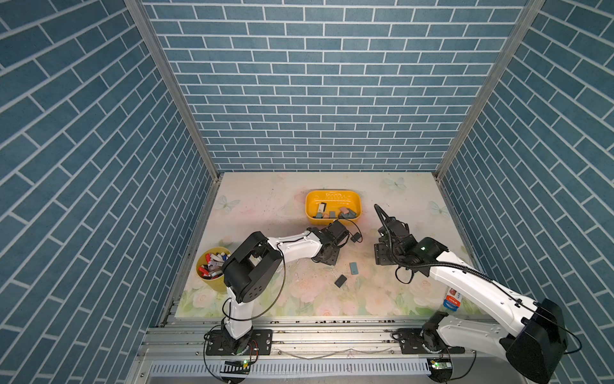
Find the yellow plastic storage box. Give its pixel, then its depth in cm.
(335, 199), 112.4 cm
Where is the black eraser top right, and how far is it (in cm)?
(357, 236), 99.3 cm
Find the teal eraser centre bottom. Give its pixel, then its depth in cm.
(354, 270), 90.1 cm
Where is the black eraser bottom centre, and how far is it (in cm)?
(342, 279), 88.3 cm
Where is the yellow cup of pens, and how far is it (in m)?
(210, 269), 0.781 m
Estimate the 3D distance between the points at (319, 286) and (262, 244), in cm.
42.4
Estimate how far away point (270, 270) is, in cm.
48.7
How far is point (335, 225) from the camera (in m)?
0.767
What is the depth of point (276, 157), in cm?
119.0
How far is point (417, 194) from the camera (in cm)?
116.0
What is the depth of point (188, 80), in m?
0.891
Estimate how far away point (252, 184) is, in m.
1.193
